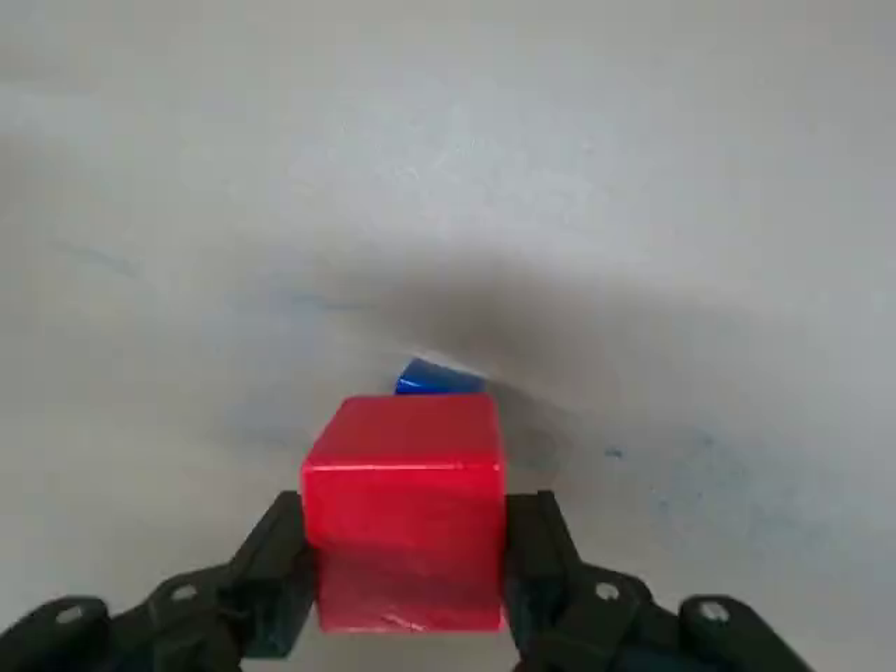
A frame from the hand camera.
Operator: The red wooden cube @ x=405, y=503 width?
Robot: 0.043 metres.
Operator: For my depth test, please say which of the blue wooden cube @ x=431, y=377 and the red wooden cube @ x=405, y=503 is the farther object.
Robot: The blue wooden cube.
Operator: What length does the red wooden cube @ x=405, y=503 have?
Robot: 0.061 metres.
